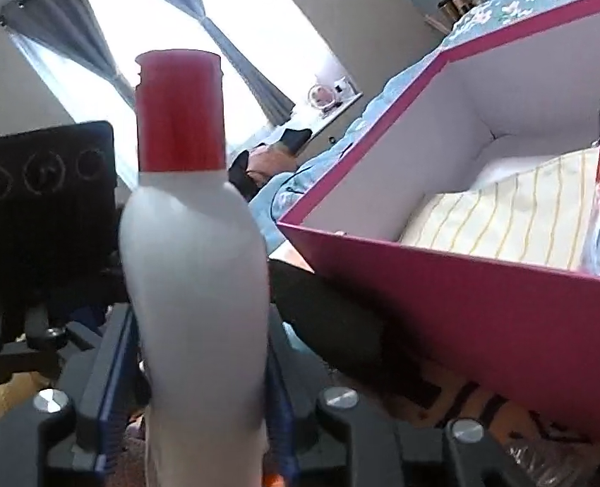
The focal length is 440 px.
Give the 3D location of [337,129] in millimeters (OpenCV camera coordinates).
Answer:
(248, -688, 2609)

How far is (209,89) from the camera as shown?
89 mm

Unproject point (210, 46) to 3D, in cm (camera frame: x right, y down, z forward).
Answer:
(-52.8, -124.5, 250.3)

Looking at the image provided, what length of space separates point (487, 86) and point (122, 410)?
15.46 inches

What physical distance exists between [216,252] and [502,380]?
0.520ft

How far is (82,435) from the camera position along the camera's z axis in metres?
0.069

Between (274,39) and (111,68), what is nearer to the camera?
(111,68)

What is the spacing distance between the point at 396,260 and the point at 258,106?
2669 millimetres

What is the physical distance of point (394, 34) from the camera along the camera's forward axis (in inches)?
103.59

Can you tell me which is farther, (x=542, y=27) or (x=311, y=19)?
(x=311, y=19)

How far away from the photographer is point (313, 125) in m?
2.624

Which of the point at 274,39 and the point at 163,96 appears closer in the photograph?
the point at 163,96

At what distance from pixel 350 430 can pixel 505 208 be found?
25.5 cm

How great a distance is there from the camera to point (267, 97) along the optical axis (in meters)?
2.647

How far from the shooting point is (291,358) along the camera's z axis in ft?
0.331

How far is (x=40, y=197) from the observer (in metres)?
0.191

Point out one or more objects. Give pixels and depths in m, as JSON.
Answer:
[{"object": "pink box", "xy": [528, 324], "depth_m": 0.130}]

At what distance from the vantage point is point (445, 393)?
0.751 feet
